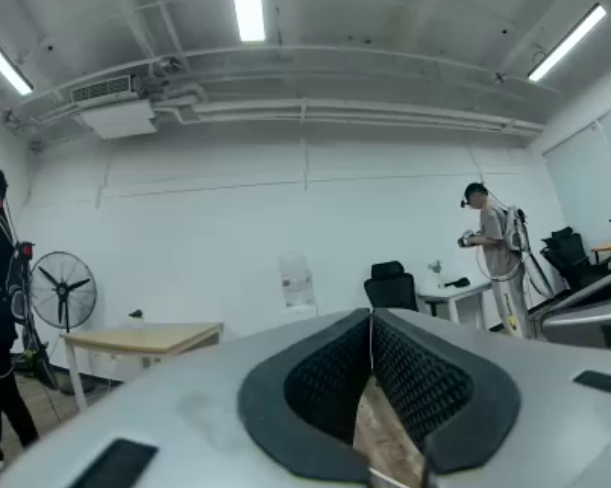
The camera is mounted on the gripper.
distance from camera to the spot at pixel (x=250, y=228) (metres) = 2.42
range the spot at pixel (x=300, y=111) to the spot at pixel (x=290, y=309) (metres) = 1.94
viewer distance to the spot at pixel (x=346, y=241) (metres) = 2.39
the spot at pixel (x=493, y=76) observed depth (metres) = 2.09
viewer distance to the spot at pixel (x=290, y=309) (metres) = 2.04
